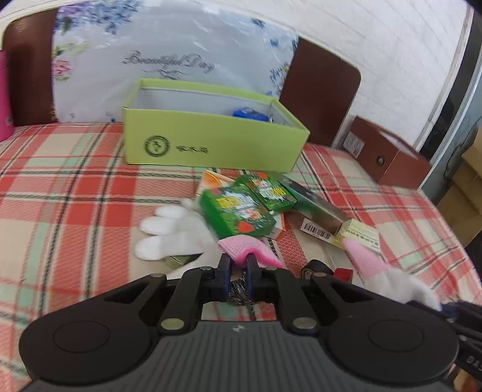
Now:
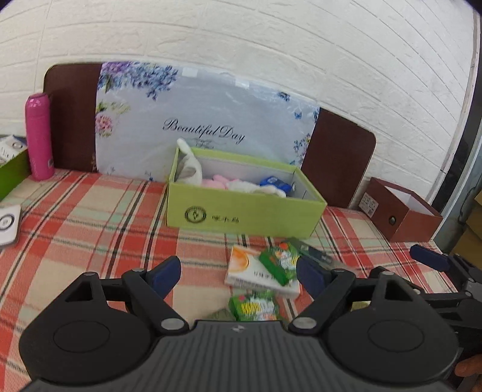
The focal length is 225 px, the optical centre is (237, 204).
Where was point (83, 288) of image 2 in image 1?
on the gripper
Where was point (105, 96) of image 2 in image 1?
[62, 38]
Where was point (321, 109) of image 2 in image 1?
[300, 39]
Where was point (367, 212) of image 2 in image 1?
[352, 152]
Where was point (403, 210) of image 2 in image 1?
[392, 151]
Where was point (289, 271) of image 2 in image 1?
[270, 200]
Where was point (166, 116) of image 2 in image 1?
[126, 50]
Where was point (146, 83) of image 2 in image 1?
[105, 18]
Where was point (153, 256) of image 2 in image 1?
[110, 197]
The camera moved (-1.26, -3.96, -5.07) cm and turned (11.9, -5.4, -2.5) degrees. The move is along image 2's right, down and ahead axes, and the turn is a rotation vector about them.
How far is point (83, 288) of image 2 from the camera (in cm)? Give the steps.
In image 1: it moves with the camera, so can't triangulate
Depth ≈ 7.7 cm
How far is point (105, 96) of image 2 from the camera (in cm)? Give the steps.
In image 1: (62, 38)
Lens distortion: too large to triangulate
Depth ≈ 36.2 cm
